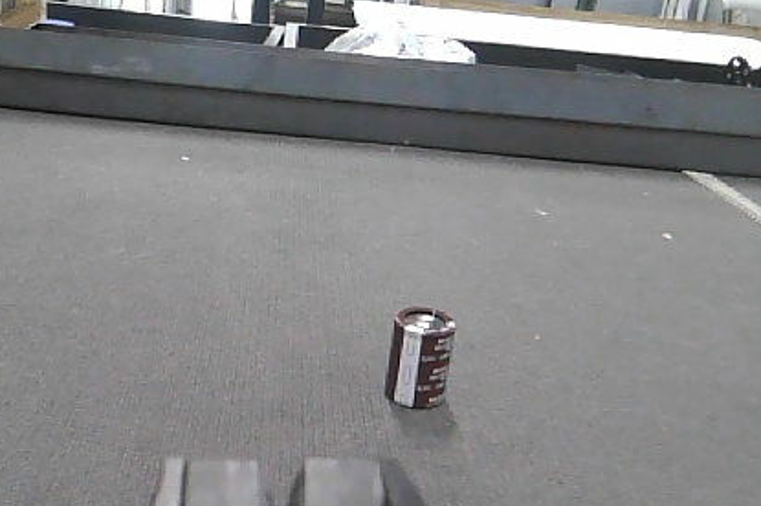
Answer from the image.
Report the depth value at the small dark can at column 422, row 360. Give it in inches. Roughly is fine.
17
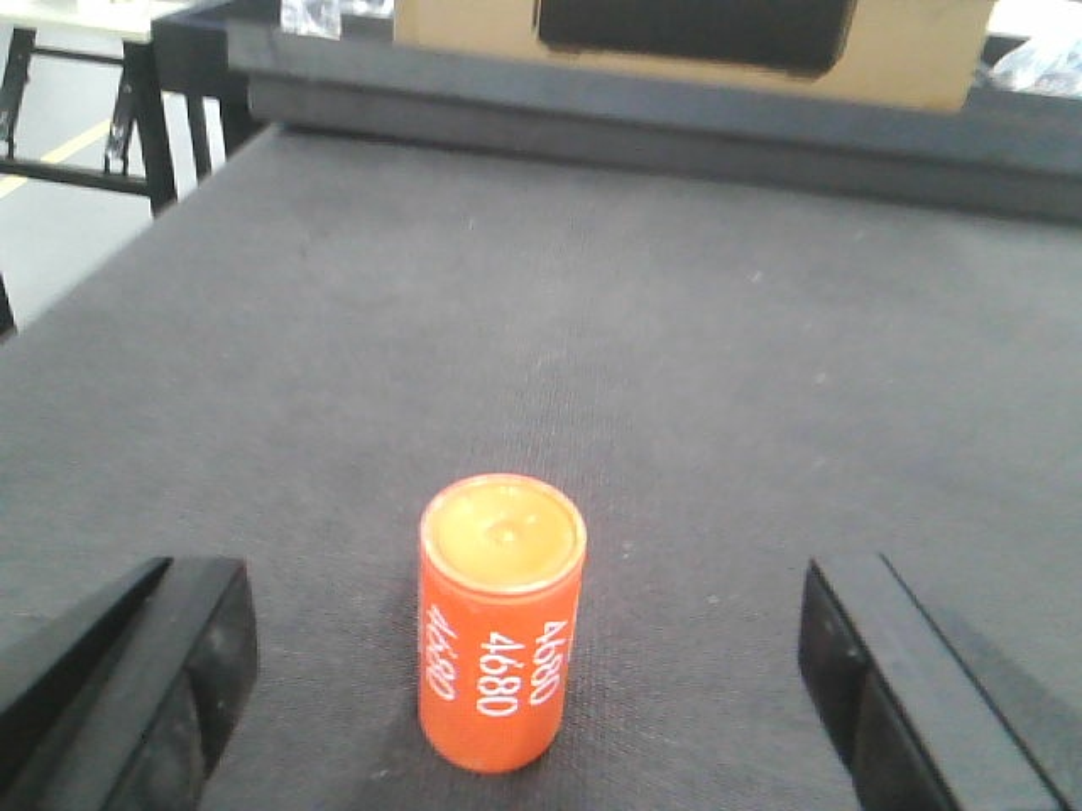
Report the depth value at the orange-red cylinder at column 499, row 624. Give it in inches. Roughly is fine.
8
